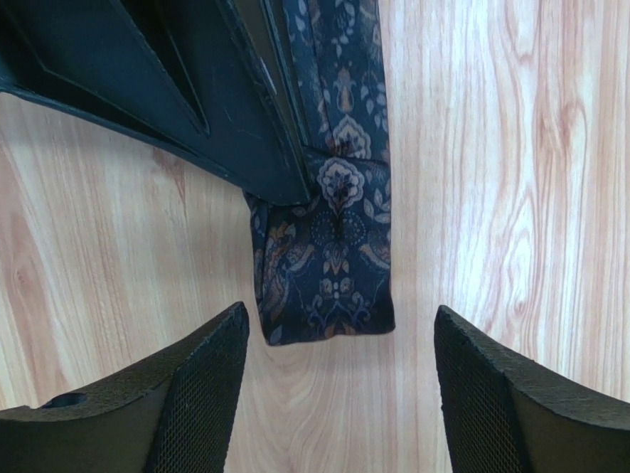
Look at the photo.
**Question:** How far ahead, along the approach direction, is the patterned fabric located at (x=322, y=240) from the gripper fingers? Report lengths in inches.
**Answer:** About 0.9 inches.

